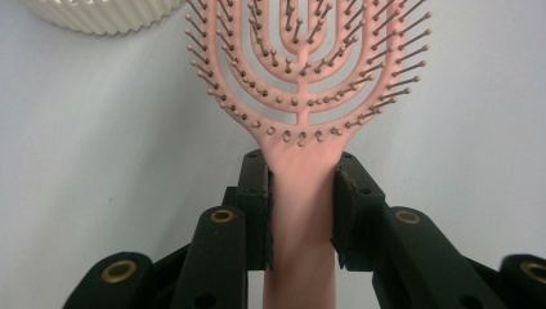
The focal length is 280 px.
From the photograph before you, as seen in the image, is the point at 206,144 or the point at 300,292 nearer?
the point at 300,292

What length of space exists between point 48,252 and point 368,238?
0.169 metres

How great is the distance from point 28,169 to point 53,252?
0.051 meters

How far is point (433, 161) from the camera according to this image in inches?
6.53

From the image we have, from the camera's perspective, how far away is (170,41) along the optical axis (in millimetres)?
180

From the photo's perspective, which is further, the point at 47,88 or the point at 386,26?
the point at 47,88

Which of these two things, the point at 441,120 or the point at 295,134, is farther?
the point at 441,120

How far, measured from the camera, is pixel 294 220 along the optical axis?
7.6cm

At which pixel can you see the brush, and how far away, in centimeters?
(300, 71), 7.6 centimeters

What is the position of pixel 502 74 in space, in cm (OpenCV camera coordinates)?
(15.1, -5.2, 18.0)

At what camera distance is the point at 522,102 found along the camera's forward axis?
17.6 cm

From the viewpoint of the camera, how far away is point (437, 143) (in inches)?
6.63

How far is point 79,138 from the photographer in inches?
6.46

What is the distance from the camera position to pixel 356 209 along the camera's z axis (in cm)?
6.7

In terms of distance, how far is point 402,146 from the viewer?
16.8cm

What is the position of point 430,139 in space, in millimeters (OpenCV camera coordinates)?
(97, -9, 169)

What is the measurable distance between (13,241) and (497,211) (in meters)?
0.271

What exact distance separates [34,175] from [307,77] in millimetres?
170
